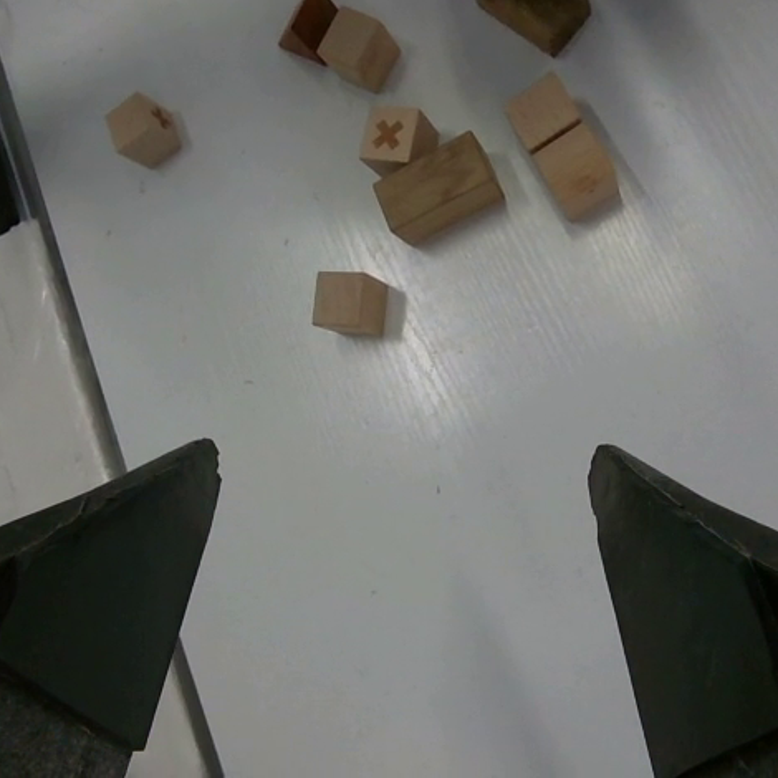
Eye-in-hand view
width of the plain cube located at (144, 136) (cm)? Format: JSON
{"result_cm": 4.3}
